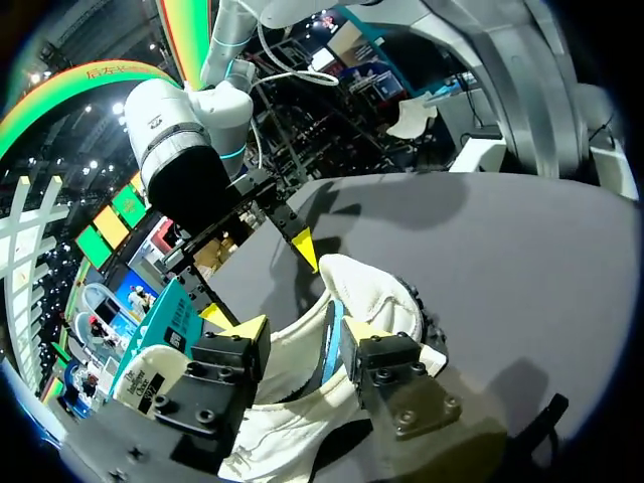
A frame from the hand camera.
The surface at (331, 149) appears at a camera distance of 2306 millimeters.
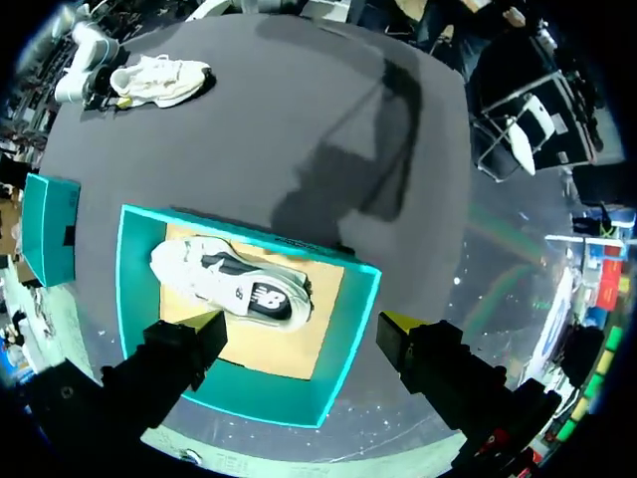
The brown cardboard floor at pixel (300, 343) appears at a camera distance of 383 millimeters.
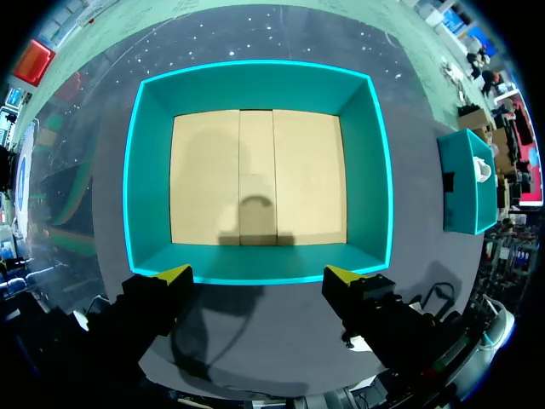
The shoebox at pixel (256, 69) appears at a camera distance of 212 millimeters.
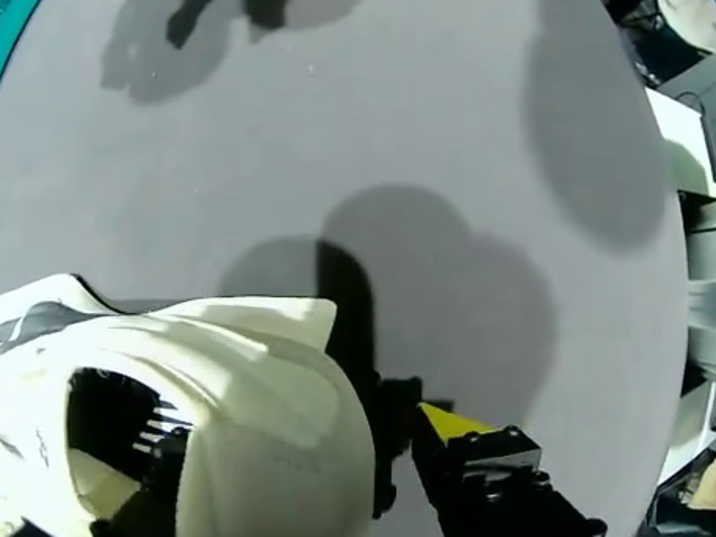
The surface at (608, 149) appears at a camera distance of 155 millimeters.
